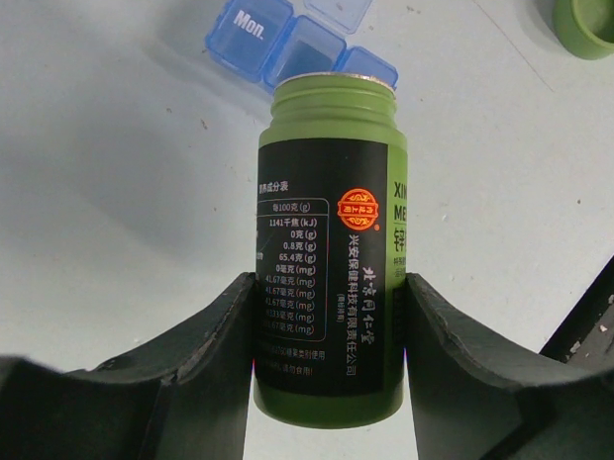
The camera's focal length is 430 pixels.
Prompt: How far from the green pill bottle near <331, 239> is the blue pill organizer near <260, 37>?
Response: 4.8 in

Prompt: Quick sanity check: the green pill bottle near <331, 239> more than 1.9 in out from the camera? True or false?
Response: true

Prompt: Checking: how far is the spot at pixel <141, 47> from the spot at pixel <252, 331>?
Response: 6.2 in

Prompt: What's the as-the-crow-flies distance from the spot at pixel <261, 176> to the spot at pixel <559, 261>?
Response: 7.6 in

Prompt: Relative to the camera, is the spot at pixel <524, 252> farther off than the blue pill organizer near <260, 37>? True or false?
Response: true

